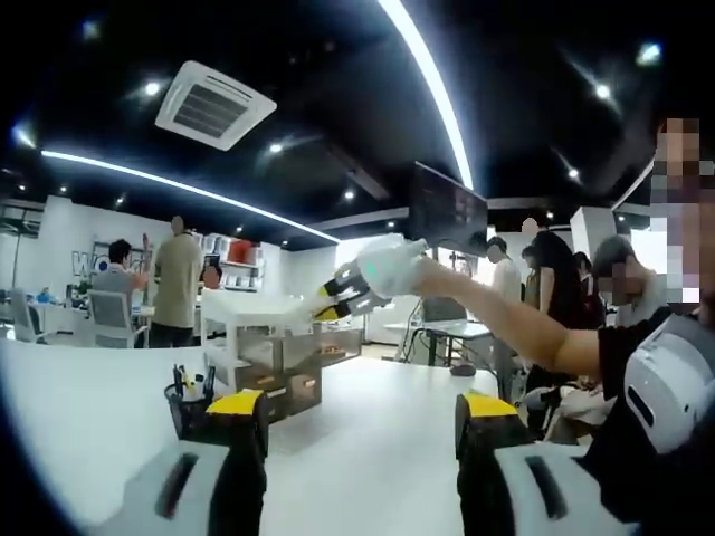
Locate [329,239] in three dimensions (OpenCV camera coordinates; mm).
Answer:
(-792, -1069, 5632)

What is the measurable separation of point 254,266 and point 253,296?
17.134 feet

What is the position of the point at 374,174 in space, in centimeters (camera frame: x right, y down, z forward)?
(20.1, -165.2, 331.2)

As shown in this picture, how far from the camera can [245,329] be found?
339 millimetres

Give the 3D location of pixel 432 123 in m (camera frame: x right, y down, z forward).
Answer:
(0.792, -1.780, 2.092)

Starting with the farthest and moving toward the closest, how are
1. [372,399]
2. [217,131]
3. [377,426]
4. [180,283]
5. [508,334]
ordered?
[217,131]
[180,283]
[372,399]
[377,426]
[508,334]

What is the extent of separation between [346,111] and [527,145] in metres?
2.191

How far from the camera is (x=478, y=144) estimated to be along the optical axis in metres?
2.220

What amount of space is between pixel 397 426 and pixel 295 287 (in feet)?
18.441

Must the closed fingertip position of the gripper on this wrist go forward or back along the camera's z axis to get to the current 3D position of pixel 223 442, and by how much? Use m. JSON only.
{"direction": "back", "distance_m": 0.064}

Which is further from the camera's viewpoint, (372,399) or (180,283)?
(180,283)

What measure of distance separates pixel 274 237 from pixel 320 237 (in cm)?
118.0

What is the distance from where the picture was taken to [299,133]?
2.319 m

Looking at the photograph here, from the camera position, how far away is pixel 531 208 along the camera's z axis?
3193mm

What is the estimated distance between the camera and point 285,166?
3.009 meters

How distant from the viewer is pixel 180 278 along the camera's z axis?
1309 millimetres

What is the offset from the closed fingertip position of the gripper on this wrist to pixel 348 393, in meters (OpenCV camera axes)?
(-0.033, 0.240, 0.450)

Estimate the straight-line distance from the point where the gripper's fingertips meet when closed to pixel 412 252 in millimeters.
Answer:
181

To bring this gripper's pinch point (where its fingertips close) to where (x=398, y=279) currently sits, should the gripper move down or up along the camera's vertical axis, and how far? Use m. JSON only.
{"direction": "up", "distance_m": 0.055}

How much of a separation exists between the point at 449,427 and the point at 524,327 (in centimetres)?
23.7

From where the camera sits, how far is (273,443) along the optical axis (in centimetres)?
30.5

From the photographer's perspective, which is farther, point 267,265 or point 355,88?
point 267,265

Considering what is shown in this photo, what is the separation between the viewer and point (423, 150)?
8.591ft

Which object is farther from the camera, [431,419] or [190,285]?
[190,285]

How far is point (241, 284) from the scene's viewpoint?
503.1 cm

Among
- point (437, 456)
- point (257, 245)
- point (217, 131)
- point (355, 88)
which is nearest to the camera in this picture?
point (437, 456)

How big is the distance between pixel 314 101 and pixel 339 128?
53.0 cm
